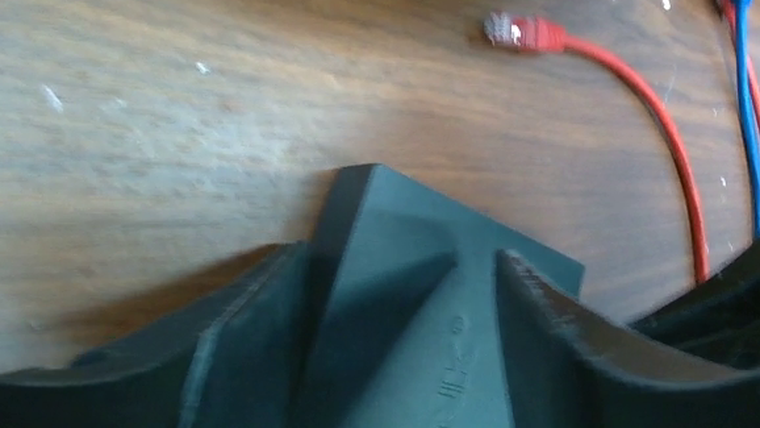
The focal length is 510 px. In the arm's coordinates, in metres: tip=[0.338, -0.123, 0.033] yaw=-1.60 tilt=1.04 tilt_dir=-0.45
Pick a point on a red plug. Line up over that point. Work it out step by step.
Red plug: pixel (535, 34)
Going straight down, the gripper lands at: (400, 258)
Gap right in the picture: about 0.082 m
Gap up in the picture: about 0.088 m
Picture right, in the arm's axes = (cos(yaw), sin(yaw)) = (cos(-1.60), sin(-1.60)) = (-0.029, -1.000)
Picture up, in the arm's axes = (-sin(yaw), cos(yaw)) = (1.000, -0.029)
Move = gap right * picture right + gap up * picture up = 0.082 * (-0.029, -1.000) + 0.088 * (1.000, -0.029) = (0.086, -0.085) m
Target = tip + move = (0.338, -0.123) + (0.086, -0.085) = (0.424, -0.208) m
Length of the move = sqrt(0.086^2 + (-0.085)^2) = 0.121 m
Lined up to begin with (within 0.02 m)? 0.121 >= 0.02, so no
